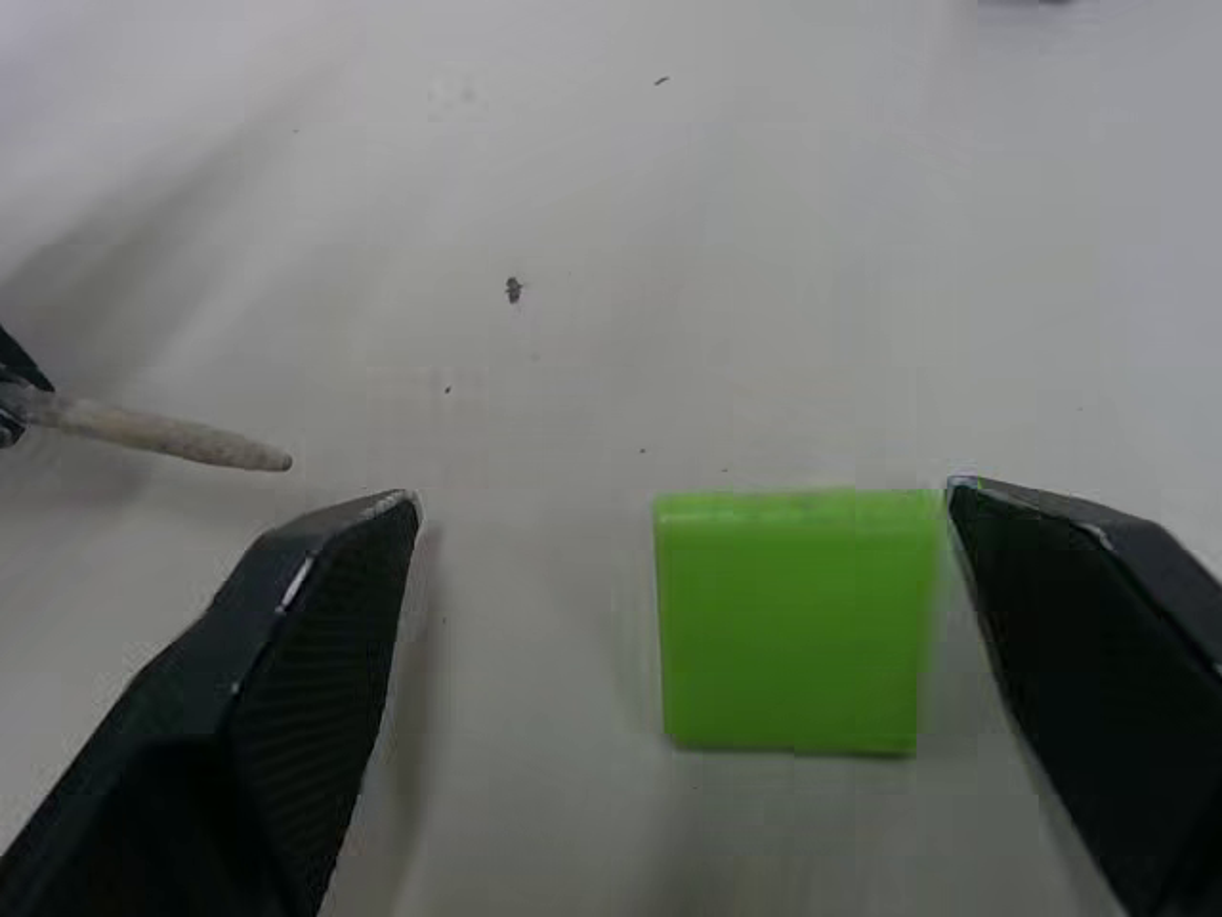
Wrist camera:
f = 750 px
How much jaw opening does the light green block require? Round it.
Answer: Around 0.03 metres across.
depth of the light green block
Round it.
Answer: Roughly 0.08 metres from the viewpoint.
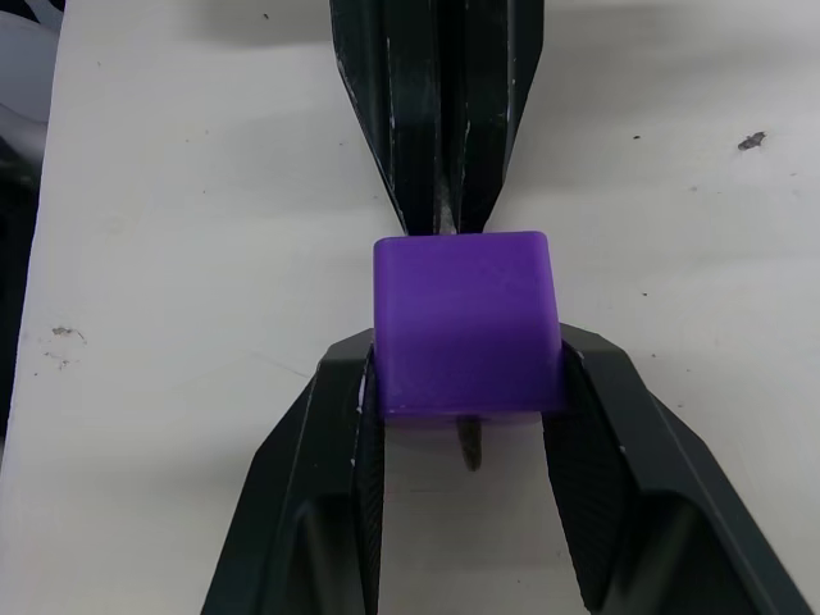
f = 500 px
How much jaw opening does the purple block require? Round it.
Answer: Around 0.03 metres across.
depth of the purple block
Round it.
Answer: Roughly 0.08 metres from the viewpoint.
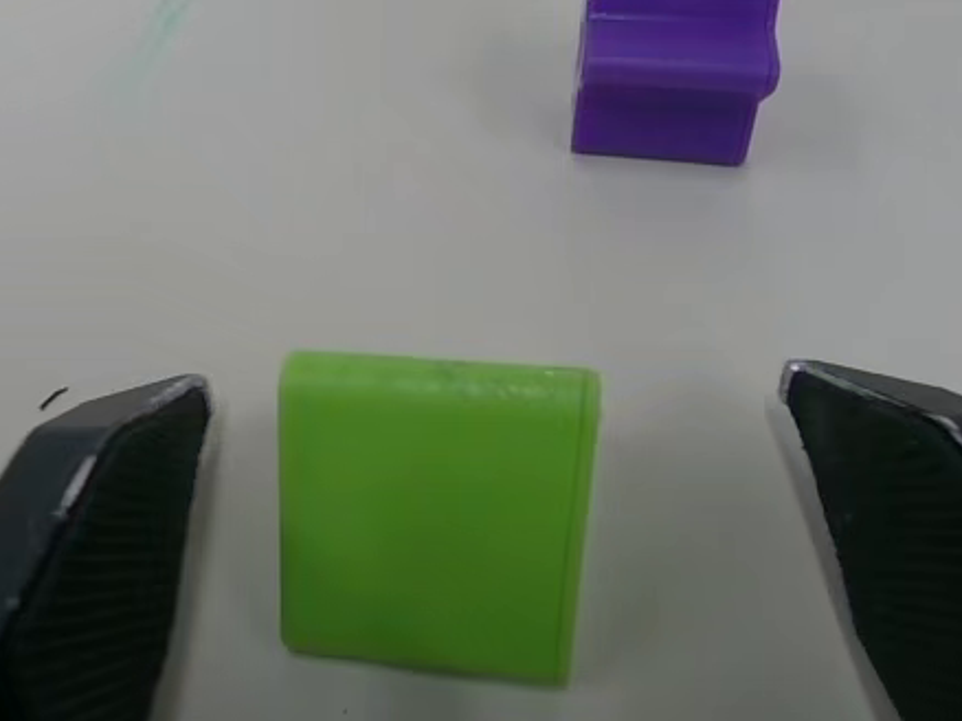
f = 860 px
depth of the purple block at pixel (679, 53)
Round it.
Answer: Roughly 0.14 metres from the viewpoint.
